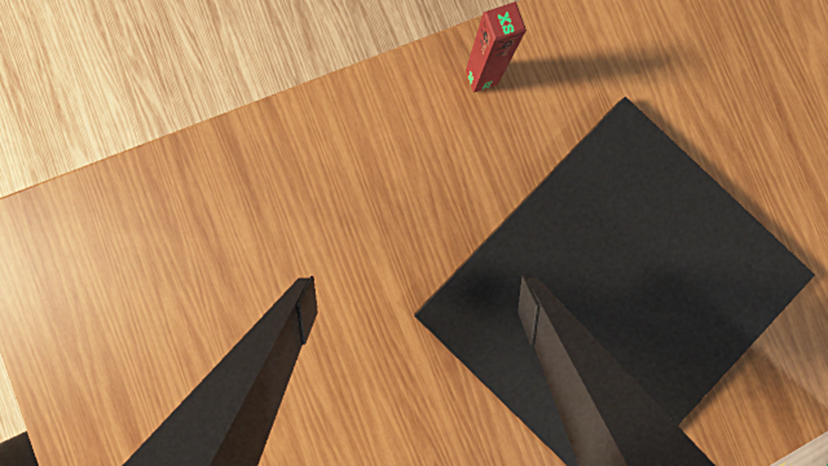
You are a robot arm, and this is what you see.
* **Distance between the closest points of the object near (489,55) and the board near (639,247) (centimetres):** 5
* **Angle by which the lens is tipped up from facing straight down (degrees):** 3
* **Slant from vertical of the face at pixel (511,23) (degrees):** 89
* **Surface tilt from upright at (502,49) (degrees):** 0
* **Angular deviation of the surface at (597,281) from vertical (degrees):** 90
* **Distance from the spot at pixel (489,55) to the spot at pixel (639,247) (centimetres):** 11
